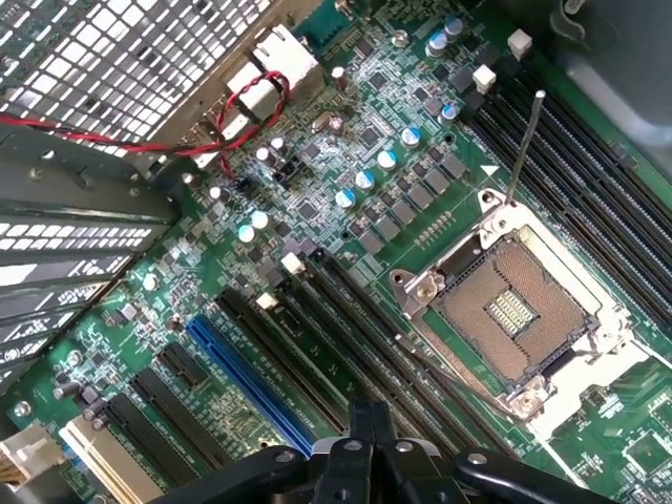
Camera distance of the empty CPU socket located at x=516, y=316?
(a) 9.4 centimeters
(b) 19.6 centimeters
b
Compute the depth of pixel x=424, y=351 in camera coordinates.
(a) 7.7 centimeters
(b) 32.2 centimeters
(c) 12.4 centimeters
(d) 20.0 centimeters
d
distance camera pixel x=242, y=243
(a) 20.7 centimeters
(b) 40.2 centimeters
a
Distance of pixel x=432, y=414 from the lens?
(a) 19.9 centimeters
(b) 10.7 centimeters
a
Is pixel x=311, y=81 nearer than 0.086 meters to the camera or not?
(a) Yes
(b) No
b
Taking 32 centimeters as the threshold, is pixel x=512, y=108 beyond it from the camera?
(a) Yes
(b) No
b
